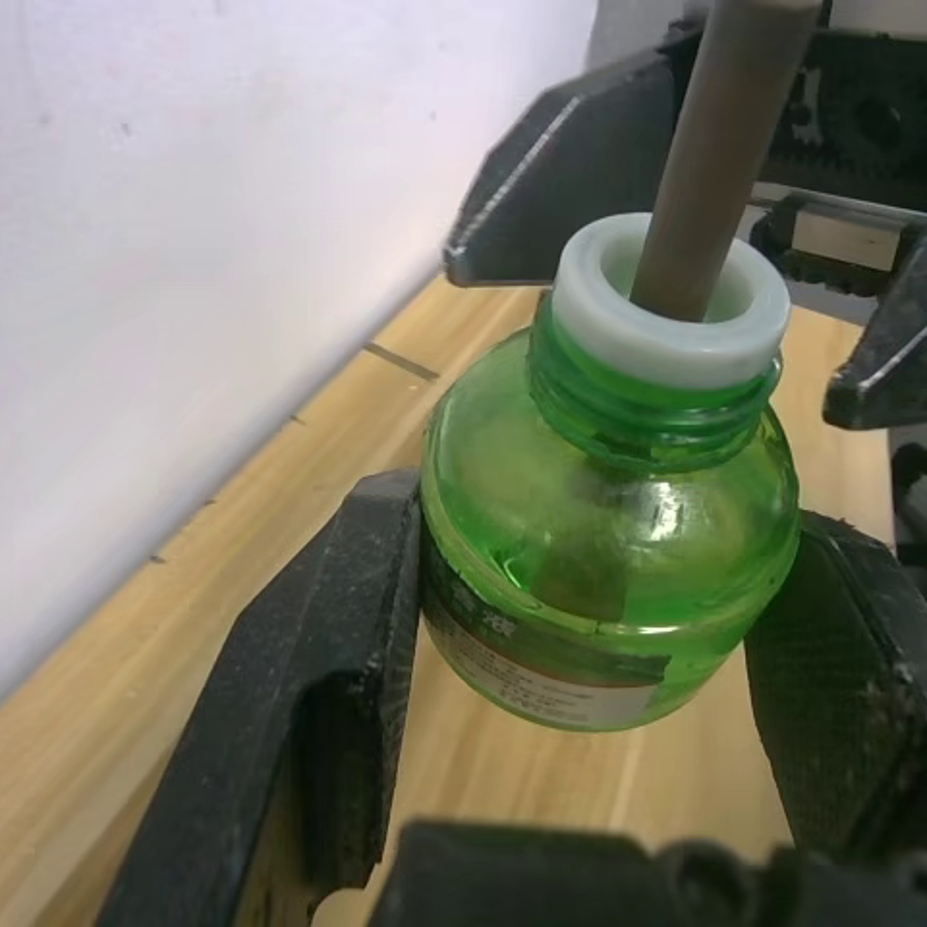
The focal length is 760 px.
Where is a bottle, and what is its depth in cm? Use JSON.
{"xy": [613, 491], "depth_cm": 7.2}
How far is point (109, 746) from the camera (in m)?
0.25
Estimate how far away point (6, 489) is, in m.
0.25
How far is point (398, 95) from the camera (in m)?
0.44
